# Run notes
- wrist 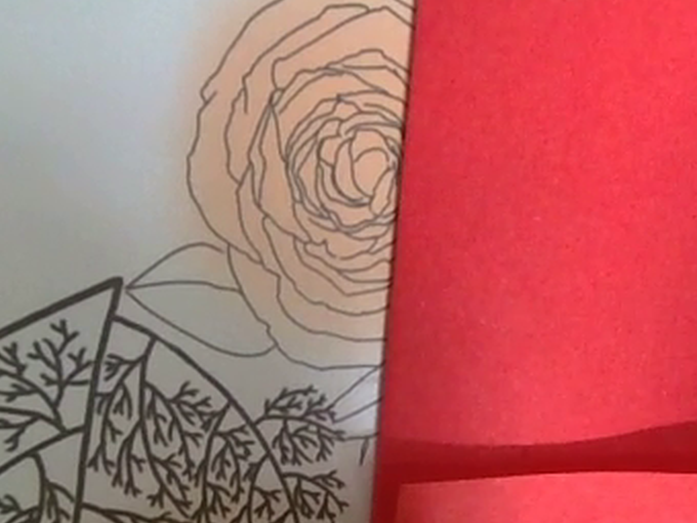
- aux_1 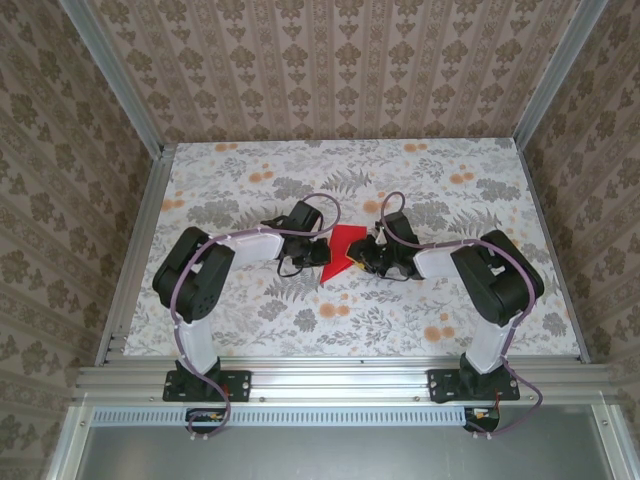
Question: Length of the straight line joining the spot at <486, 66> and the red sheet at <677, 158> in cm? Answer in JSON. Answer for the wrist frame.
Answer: {"estimate_cm": 3.0}

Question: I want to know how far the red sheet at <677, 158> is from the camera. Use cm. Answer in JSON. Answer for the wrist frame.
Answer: {"estimate_cm": 10.2}

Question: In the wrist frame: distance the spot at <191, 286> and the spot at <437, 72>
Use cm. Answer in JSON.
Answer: {"estimate_cm": 3.5}

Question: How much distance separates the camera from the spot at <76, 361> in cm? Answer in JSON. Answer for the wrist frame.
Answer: {"estimate_cm": 7.6}

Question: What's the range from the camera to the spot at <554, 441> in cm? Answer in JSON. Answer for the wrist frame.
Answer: {"estimate_cm": 9.9}

